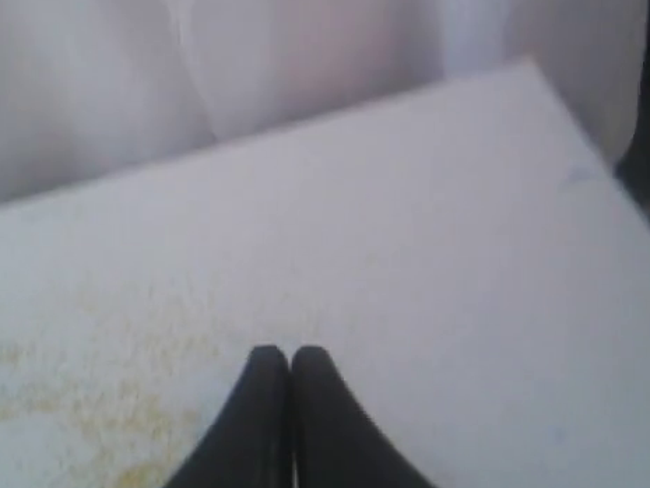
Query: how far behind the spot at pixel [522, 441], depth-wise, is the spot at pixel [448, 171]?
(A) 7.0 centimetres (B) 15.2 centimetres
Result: B
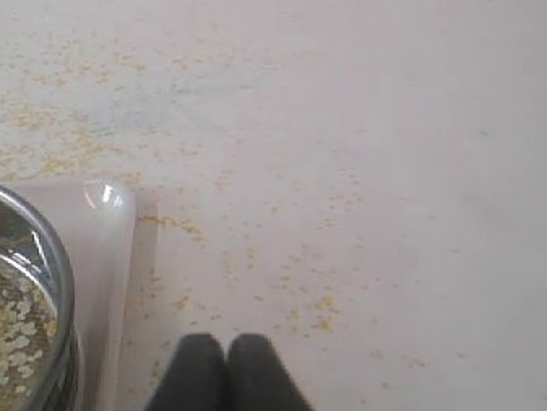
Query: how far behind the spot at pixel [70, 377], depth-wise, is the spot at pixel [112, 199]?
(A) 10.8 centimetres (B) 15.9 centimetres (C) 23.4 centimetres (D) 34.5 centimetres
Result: A
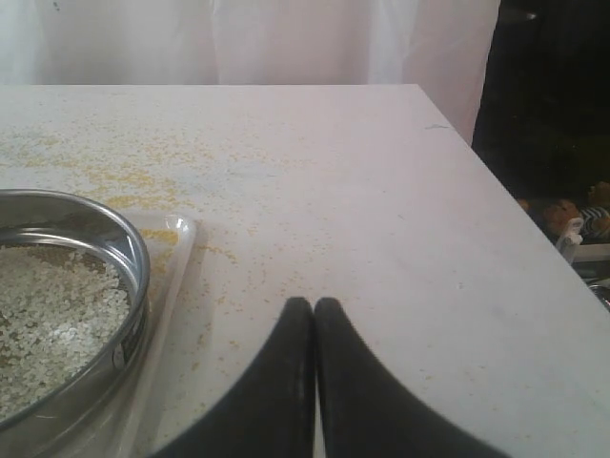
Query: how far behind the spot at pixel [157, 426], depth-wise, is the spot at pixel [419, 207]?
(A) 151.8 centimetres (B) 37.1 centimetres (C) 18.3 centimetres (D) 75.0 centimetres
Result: C
